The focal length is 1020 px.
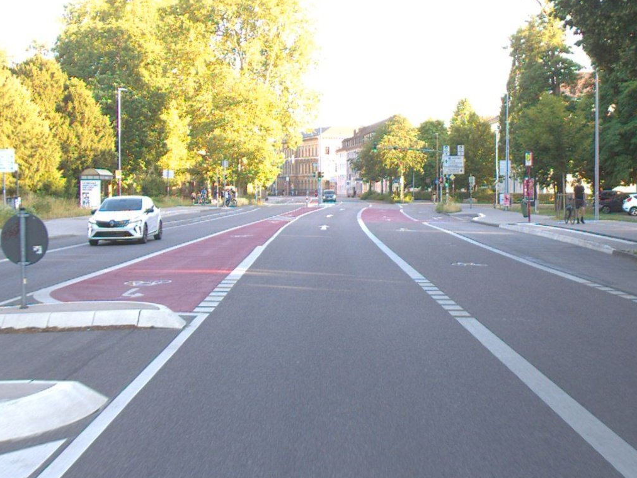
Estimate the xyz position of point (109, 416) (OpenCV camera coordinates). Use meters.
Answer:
(-1.41, 1.14, 7.03)

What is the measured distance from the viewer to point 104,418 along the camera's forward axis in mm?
6921

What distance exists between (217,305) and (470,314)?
346cm

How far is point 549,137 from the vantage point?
173 ft

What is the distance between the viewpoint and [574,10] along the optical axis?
24.9m

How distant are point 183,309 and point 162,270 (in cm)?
742

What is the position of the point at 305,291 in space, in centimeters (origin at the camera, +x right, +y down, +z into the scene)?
(-20, 78, 1612)

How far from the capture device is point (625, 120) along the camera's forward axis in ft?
237

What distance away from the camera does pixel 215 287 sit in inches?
648

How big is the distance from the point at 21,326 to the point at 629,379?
6.65 metres

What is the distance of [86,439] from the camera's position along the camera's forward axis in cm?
646

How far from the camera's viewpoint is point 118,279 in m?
18.8

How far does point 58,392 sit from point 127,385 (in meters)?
1.14

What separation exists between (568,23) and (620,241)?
6.30 m

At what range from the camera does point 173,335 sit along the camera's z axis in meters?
11.1

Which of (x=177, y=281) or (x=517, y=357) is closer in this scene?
(x=517, y=357)

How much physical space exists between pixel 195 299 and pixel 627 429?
8843 millimetres

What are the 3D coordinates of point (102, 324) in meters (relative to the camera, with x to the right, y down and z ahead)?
(-2.42, 0.90, 11.55)

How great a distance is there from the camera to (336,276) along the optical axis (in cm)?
1892
